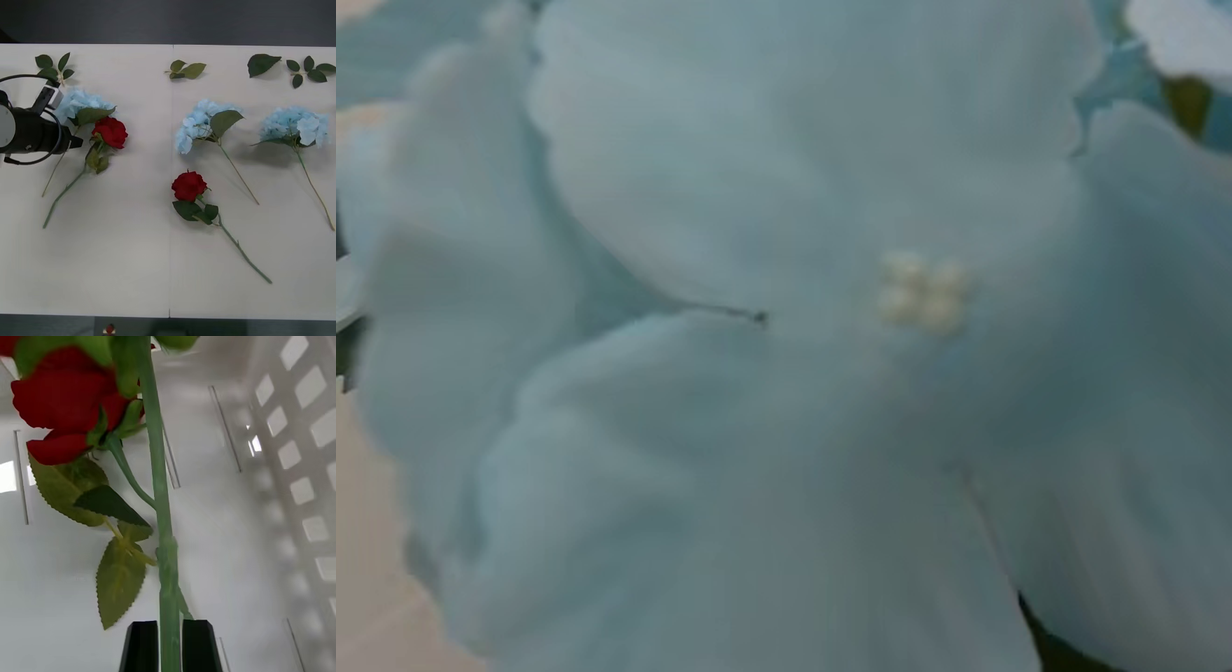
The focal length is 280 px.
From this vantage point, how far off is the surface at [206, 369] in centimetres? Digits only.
22.1
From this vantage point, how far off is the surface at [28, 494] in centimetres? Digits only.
19.7
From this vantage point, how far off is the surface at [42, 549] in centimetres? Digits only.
19.0
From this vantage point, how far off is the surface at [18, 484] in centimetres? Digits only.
20.2
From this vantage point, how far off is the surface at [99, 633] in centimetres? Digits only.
18.2
